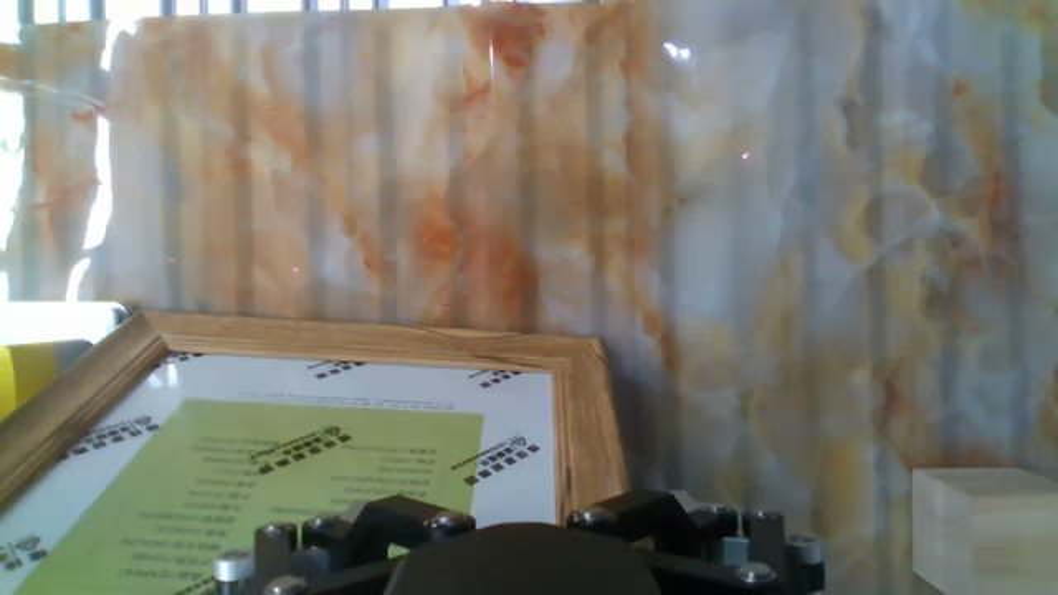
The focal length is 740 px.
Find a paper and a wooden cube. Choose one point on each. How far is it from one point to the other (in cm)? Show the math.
Paper: pixel (243, 465), depth ≈ 30.5 cm
Wooden cube: pixel (982, 509), depth ≈ 36.9 cm
Offset in the image plane ≈ 34.1 cm
Depth offset = 36.9 − 30.5 = 6.4 cm
Total distance = √(offset in the image plane² + depth offset²) = √(34.1² + 6.4²) = 34.7 cm
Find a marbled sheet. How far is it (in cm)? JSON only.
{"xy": [724, 182], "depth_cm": 42.4}
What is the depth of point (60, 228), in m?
0.419
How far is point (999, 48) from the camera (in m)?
0.429
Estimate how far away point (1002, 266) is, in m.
0.428
